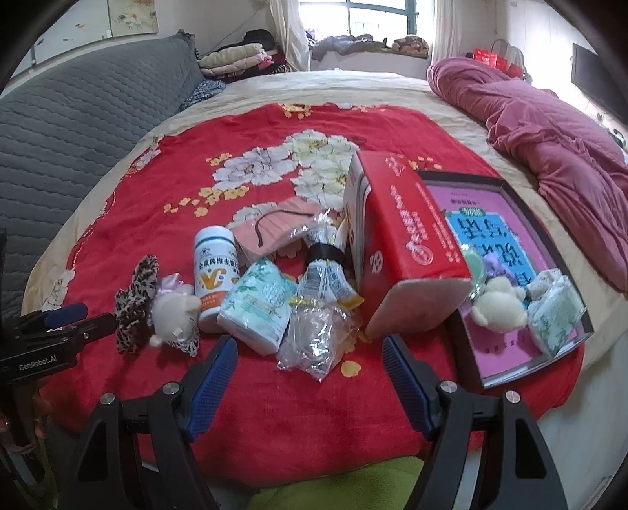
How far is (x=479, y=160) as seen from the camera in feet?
1.290

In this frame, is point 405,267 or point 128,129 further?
point 128,129

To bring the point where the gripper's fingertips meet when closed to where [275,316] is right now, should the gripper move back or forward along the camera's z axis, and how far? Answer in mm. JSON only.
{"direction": "forward", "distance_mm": 60}

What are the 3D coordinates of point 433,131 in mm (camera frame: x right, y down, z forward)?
(311, -367, 479)

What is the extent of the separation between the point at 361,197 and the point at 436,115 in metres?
0.716

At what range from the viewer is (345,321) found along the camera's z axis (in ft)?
0.620

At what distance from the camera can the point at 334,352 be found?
171 mm

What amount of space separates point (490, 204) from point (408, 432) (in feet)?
1.183

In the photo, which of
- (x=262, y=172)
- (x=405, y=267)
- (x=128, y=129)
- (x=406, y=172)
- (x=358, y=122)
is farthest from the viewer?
(x=128, y=129)

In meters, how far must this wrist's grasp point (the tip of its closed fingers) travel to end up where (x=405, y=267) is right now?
0.075

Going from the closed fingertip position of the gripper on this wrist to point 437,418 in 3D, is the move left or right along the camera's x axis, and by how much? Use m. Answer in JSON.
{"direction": "right", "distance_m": 0.041}

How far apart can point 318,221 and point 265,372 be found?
15.1 cm

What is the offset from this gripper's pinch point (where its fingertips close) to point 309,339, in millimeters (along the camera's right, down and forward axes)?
(-3, 11, 43)

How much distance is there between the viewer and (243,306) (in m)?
0.180

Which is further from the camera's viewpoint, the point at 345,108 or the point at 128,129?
the point at 128,129

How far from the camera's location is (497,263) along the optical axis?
0.202 m

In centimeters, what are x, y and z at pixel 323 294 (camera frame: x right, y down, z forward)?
(1.0, 1.7, 21.0)

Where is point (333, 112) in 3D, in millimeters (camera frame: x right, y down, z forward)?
(58, -439, 542)

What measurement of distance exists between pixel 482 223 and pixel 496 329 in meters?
0.185

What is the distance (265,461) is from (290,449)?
2.5 cm

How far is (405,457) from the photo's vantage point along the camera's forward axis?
0.442ft

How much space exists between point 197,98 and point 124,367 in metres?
1.392

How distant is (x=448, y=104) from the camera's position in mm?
734

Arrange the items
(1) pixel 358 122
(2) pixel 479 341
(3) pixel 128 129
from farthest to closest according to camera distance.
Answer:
1. (3) pixel 128 129
2. (1) pixel 358 122
3. (2) pixel 479 341

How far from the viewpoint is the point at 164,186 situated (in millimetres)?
400

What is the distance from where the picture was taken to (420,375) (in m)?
0.082

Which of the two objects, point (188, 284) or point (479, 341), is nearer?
point (479, 341)
